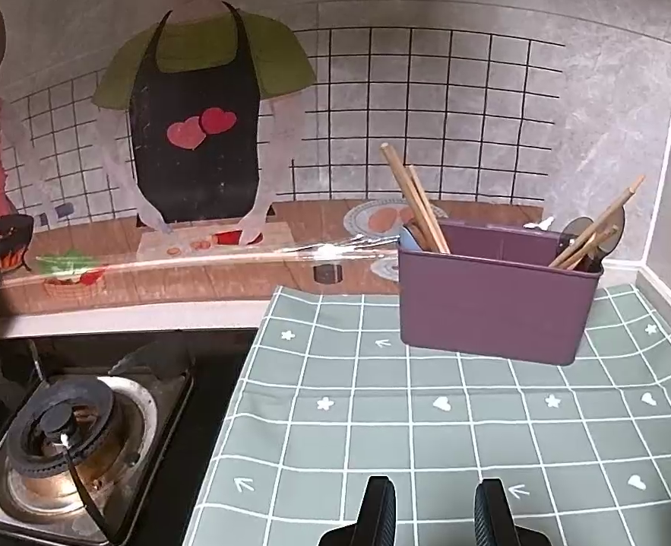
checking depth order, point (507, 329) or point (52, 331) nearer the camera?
Point (507, 329)

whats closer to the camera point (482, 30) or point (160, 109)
Point (482, 30)

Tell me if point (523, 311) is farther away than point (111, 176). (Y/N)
N

